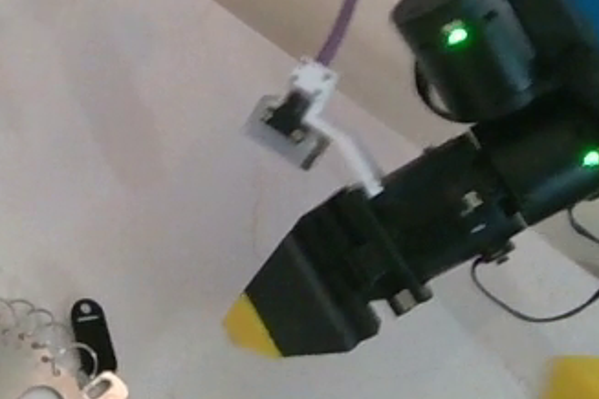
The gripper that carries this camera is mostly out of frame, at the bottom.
Only counting the approach direction, the silver key is forward of the fingertip plane by 8.8 in.
The off-center distance of the silver key from the gripper centerline is 2.1 in to the left.
